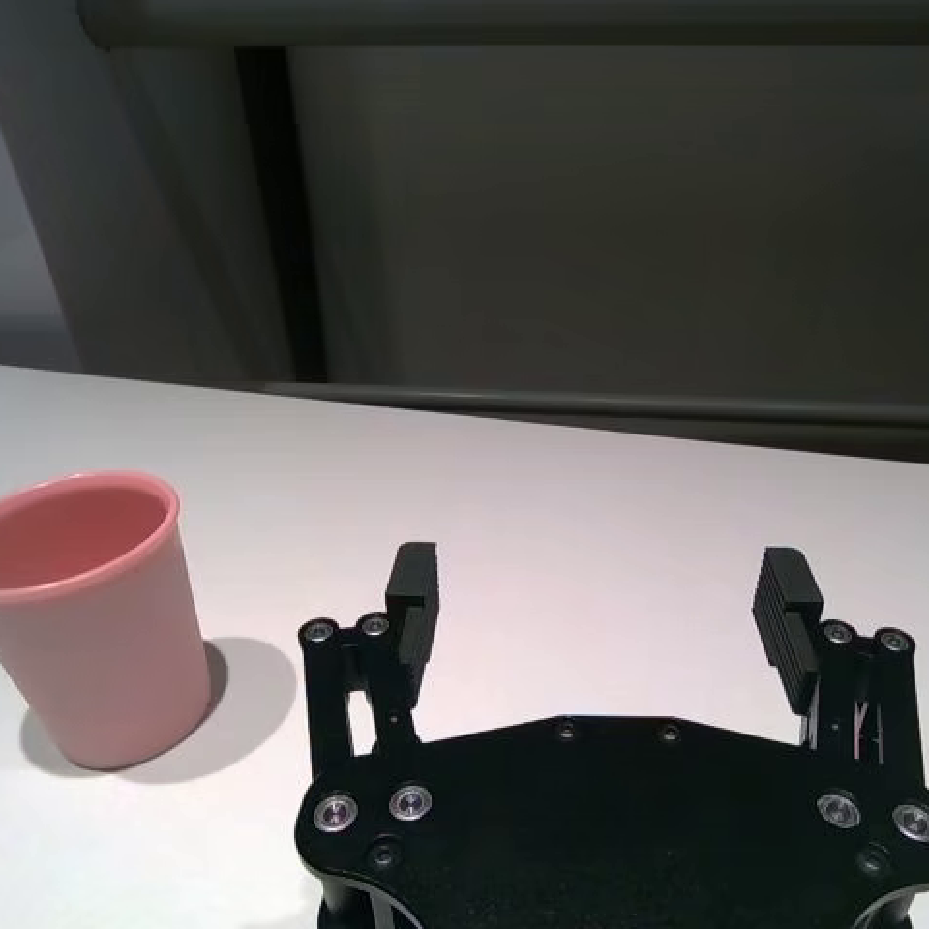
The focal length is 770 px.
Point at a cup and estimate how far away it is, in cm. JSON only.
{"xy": [60, 556], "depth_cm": 26.0}
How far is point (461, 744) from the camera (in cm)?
11.3
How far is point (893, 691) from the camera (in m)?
0.135
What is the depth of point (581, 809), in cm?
10.3
